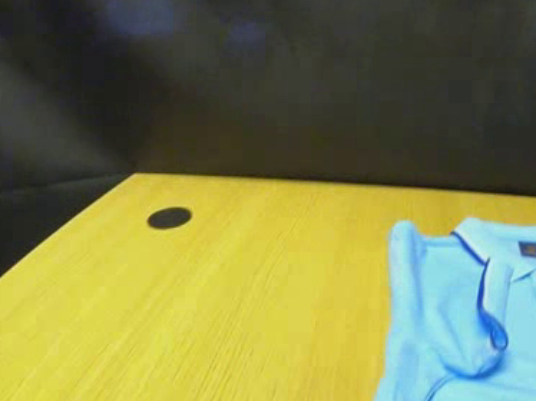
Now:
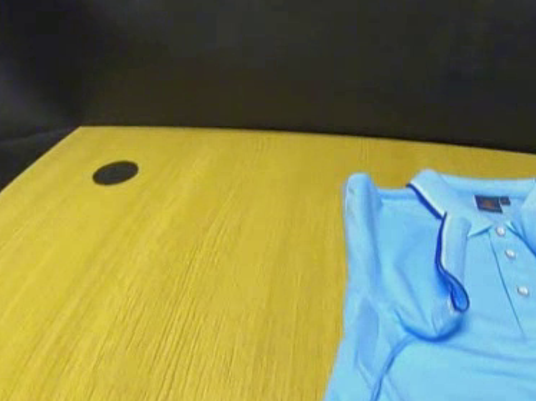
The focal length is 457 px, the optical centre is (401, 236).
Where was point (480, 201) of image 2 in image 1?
[523, 247]
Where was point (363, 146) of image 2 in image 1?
[408, 196]
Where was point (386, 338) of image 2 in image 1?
[426, 376]
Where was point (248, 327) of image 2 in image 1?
[293, 363]
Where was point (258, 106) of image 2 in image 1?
[308, 155]
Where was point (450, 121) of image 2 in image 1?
[494, 167]
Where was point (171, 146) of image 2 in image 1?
[223, 194]
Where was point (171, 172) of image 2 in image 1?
[223, 218]
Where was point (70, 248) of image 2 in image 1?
[123, 284]
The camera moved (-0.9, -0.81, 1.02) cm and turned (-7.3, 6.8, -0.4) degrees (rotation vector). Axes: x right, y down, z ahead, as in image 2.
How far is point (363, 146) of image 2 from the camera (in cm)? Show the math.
Same point in image 1: (408, 196)
Lens distortion: too large to triangulate
Estimated depth ≈ 54.3 cm
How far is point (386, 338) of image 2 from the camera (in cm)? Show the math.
Same point in image 1: (426, 376)
Lens distortion: too large to triangulate
Estimated depth ≈ 28.8 cm
